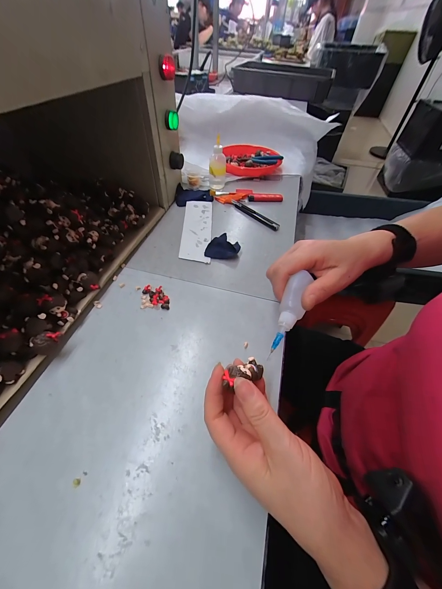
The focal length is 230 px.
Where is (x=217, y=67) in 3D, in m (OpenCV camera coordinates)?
(-0.027, -1.613, 1.621)

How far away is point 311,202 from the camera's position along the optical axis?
33.55 inches

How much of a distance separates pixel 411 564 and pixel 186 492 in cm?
17.2

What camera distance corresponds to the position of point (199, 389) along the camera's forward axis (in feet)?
0.84

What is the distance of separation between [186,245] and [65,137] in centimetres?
39.5

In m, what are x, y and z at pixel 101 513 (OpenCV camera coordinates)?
(-0.099, 0.181, 0.189)

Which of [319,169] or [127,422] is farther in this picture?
[319,169]

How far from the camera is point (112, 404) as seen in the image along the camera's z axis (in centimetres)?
24.3

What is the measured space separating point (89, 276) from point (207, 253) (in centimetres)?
18.4

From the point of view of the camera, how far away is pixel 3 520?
0.18 meters

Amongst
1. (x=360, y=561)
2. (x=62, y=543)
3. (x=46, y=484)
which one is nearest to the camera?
(x=360, y=561)

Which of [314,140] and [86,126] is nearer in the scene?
[86,126]

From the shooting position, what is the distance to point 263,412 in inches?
7.13

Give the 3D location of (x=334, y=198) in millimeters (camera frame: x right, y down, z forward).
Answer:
(423, -356, 847)

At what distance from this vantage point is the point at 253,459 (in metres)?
0.18

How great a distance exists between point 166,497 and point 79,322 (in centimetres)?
22.5

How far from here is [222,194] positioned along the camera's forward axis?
534 millimetres

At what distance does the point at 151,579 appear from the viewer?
0.17 metres

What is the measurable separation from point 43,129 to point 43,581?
0.69 m

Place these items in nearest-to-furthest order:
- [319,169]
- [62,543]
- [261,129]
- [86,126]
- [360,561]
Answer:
[360,561] < [62,543] < [86,126] < [261,129] < [319,169]

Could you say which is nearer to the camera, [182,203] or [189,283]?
[189,283]

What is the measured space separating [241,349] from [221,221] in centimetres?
28.7

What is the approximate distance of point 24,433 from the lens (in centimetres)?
22.1
